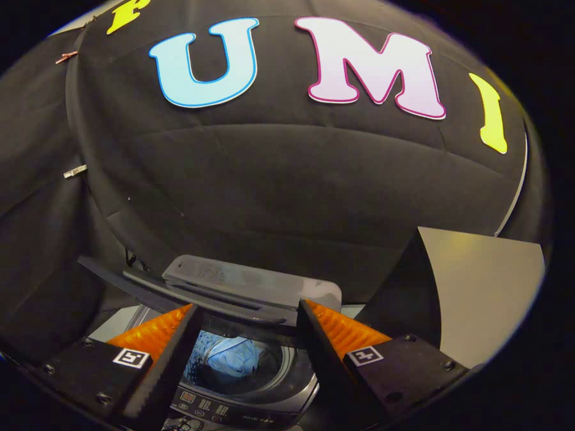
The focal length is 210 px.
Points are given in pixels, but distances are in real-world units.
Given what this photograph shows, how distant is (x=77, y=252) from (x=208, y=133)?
903 mm

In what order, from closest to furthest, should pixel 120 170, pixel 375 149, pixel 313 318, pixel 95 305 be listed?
pixel 313 318
pixel 375 149
pixel 120 170
pixel 95 305

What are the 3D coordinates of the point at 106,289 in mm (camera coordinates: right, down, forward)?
(-1089, 524, 855)

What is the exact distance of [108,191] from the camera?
2.147 feet

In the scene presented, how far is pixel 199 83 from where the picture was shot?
404 mm

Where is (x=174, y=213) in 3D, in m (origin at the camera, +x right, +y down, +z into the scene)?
(-0.425, -0.012, 0.710)

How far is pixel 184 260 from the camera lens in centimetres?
37.9

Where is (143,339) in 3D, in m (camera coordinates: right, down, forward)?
(-0.072, 0.076, 0.072)

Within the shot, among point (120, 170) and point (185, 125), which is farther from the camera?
point (120, 170)

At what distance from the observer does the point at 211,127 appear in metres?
0.487

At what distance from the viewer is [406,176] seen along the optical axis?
0.486 meters

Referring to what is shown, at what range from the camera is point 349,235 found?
2.066 ft

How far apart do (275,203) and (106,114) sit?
71.7cm

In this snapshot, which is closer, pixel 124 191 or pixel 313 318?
pixel 313 318

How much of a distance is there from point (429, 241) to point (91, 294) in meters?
1.474

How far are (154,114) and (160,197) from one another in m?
0.354

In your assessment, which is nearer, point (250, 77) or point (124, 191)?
point (250, 77)

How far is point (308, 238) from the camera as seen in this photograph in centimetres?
66.9

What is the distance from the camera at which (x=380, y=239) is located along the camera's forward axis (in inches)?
24.19

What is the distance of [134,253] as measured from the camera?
865 mm

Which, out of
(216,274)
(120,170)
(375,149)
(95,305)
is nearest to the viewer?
(216,274)

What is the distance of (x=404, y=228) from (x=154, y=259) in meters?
1.138

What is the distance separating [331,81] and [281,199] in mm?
392
